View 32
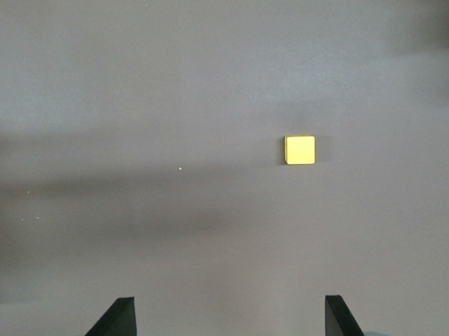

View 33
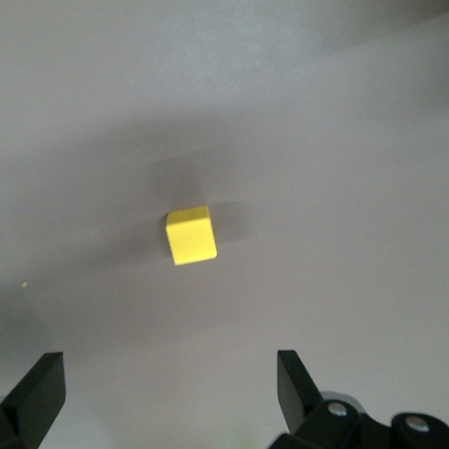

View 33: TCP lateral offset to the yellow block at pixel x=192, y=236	10 mm to the right
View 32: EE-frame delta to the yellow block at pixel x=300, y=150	102 mm to the right / 74 mm up / 426 mm forward
